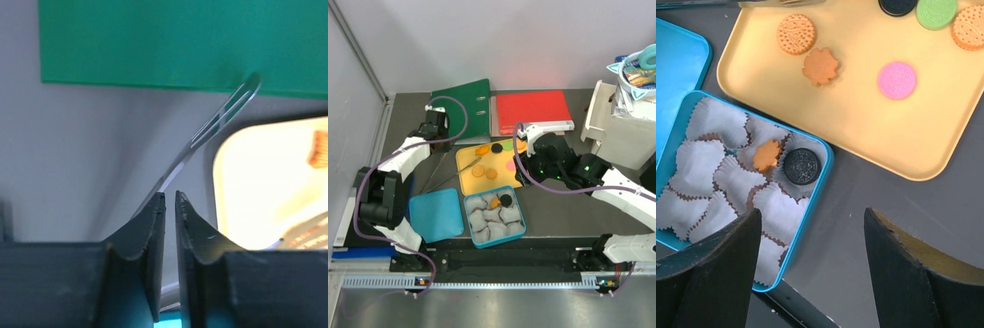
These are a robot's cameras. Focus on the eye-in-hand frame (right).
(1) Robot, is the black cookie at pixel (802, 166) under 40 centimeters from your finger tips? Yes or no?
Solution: yes
